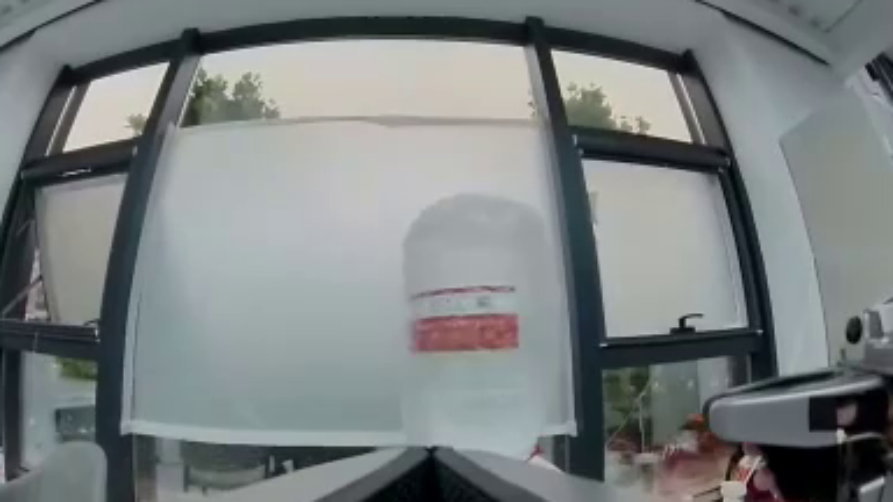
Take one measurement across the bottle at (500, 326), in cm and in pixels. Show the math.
Actual size ≈ 25.8 cm
Edge pixels: (410, 326), (561, 326)
Size in the image = 561 − 410 = 151 px
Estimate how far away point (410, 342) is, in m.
0.58
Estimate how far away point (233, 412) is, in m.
1.07
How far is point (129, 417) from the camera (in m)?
1.02
